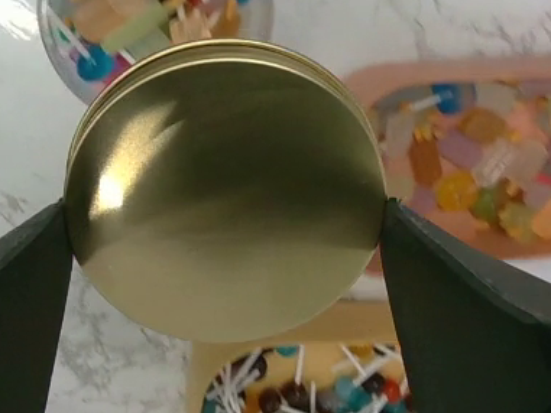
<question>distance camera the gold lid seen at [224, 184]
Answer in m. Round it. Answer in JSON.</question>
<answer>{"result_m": 0.14}</answer>
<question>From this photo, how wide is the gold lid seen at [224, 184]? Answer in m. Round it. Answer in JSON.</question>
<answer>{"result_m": 0.08}</answer>
